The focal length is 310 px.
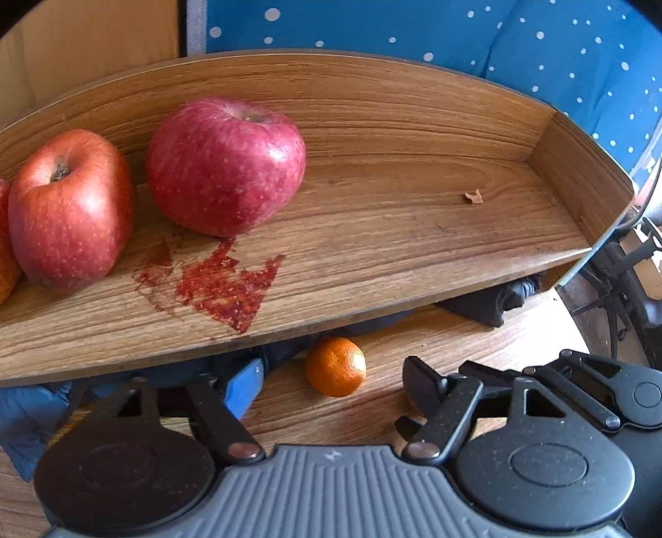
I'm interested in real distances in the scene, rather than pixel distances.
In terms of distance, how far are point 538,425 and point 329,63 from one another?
17.2 cm

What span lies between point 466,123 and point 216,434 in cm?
22.9

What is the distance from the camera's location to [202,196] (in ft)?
0.33

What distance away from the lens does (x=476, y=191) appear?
185 mm

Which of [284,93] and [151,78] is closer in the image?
[151,78]

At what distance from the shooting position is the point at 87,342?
0.10m

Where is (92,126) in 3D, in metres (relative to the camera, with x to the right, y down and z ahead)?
(-0.120, -0.080, 0.101)

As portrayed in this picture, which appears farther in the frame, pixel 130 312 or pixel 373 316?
pixel 373 316

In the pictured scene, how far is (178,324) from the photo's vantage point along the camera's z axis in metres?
0.11

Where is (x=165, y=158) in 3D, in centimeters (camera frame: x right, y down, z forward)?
(-6.2, -4.8, 9.5)

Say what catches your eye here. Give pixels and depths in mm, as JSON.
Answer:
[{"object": "small orange", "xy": [336, 366], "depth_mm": 156}, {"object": "table", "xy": [454, 343], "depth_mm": 201}]

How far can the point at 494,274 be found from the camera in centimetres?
15.2

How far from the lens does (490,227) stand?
171 mm

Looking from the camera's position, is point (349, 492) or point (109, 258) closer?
point (349, 492)

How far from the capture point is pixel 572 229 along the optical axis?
19.5cm

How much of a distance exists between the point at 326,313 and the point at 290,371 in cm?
6.7

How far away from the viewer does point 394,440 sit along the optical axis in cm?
16.1
